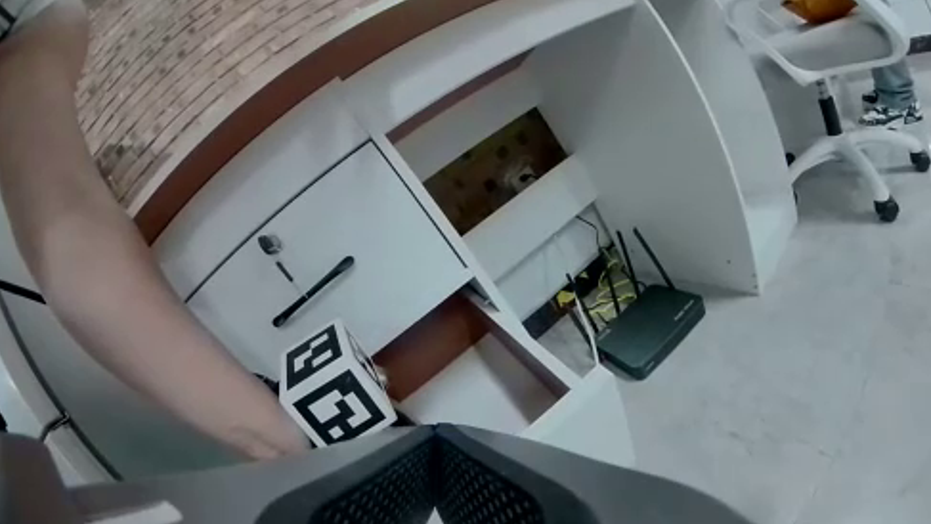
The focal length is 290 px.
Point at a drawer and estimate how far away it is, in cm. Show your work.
Position in the image: (360, 211)
Opposite edges: (274, 216), (379, 348)
Size in pixels = sqrt((379 - 274)**2 + (348 - 216)**2) = 169 px
Actual size ~ 18.1 cm
Depth = focal length * actual size / size in pixels = 290 * 18.1 / 169 = 31.1 cm
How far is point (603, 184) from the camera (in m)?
0.71
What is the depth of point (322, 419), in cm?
20.1
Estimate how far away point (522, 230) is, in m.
0.75
